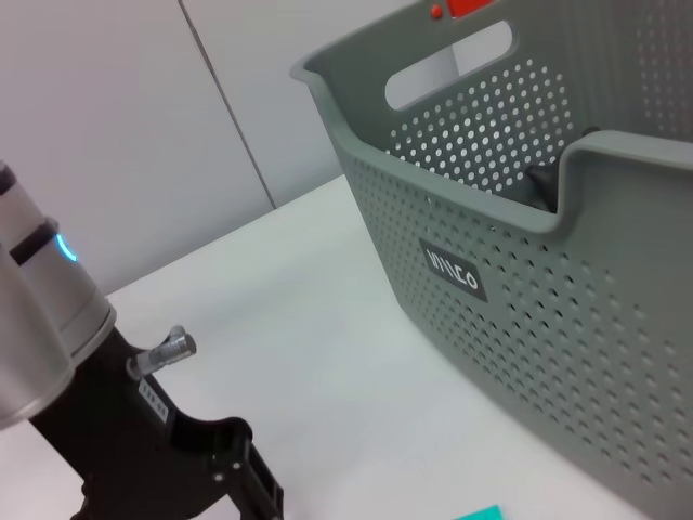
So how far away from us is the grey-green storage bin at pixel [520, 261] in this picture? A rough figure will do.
approximately 26 centimeters
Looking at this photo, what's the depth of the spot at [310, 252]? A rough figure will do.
approximately 63 centimeters
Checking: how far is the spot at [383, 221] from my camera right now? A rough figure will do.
approximately 40 centimeters
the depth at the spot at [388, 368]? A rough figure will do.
approximately 44 centimeters
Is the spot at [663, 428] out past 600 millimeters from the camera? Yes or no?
no
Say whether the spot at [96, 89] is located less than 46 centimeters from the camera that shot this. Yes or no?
no
